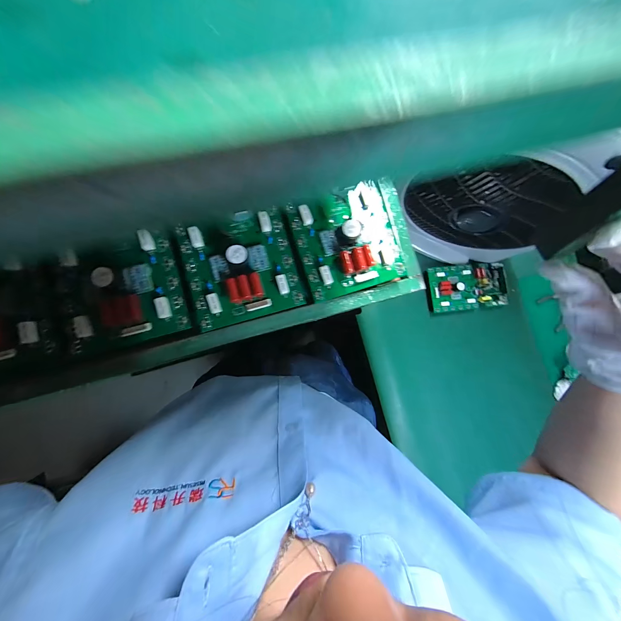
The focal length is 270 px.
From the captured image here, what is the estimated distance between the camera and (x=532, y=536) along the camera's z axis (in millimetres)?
245

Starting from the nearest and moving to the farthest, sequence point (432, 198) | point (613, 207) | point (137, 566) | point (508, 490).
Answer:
point (613, 207), point (137, 566), point (508, 490), point (432, 198)

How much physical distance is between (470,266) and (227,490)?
77.8 cm

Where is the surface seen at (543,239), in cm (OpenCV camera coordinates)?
(16.3, -5.0, 18.7)

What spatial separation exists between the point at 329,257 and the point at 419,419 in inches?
24.80

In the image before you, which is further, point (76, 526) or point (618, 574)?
point (618, 574)

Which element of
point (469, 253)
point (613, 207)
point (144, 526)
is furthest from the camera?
point (469, 253)

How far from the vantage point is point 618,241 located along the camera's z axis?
0.490 feet

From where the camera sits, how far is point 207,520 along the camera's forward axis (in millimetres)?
211

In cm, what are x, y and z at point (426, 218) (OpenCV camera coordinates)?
(28.0, -22.1, 64.6)

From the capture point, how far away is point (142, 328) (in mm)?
297

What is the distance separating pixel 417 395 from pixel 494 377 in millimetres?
202

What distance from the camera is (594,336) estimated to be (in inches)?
7.49

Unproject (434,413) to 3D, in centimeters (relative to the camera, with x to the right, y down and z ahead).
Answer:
(35.1, 29.2, 76.3)

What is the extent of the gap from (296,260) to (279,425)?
0.19 metres

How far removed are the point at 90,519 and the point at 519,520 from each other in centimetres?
37.8

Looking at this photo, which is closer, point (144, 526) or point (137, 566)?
point (137, 566)

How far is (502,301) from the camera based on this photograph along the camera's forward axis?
2.420ft

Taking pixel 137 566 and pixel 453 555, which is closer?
pixel 137 566

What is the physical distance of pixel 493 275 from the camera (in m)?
0.74

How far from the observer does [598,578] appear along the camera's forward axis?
0.22 meters

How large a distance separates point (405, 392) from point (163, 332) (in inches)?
26.73

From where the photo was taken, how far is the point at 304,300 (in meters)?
0.33
